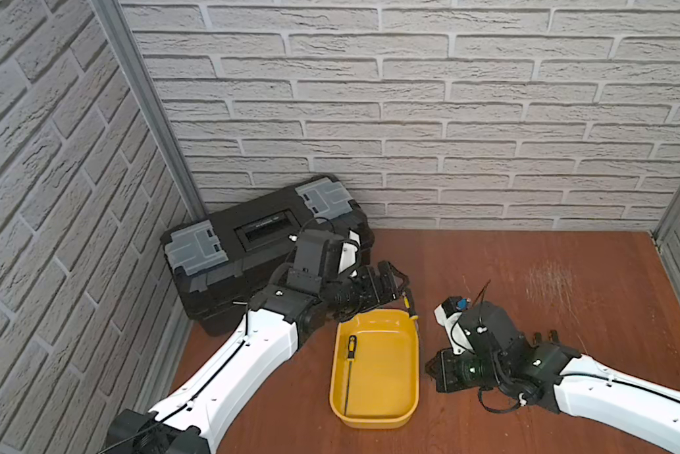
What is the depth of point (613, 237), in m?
1.233
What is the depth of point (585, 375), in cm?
55.8
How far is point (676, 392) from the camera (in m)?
0.512
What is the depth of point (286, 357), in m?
0.581
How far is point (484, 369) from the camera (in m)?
0.690
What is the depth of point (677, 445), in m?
0.485
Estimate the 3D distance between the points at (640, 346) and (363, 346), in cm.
59.5
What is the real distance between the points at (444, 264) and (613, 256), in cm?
42.7
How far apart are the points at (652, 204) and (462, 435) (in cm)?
76.9
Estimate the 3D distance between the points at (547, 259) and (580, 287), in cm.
10.7
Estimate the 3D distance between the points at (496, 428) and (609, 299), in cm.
42.6
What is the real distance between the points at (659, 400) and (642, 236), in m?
0.844
